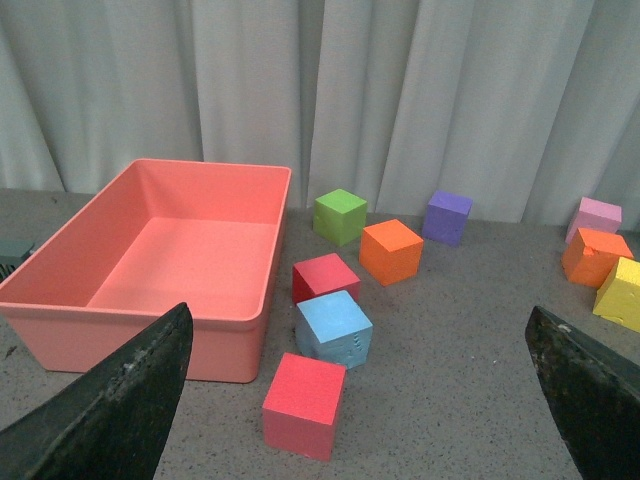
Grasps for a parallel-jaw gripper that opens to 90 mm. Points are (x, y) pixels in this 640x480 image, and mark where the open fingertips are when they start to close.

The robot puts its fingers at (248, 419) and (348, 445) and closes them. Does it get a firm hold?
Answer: Yes

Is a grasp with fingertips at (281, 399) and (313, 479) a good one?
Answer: No

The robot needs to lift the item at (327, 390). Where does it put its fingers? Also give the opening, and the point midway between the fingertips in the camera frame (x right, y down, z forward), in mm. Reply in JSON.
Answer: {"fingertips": [[259, 400], [349, 424]], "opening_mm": 83, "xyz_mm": [-14, 147, 352]}

